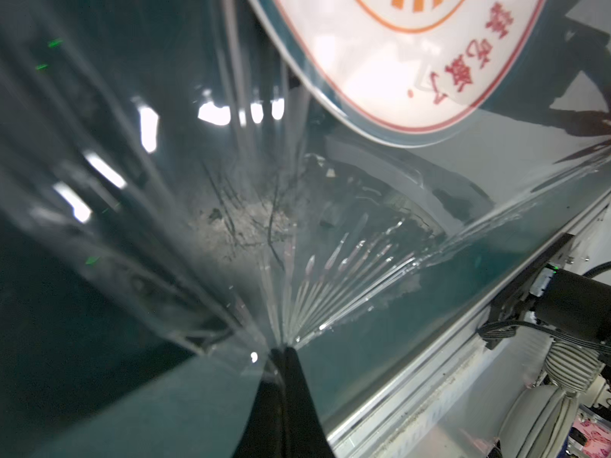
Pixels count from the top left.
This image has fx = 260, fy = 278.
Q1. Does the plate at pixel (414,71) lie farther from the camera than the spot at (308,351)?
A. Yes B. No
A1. B

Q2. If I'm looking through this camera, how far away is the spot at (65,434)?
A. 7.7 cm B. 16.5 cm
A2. A

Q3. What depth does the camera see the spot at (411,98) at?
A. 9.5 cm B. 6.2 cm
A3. A

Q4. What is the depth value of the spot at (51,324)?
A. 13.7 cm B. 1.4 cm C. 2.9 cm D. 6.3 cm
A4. D

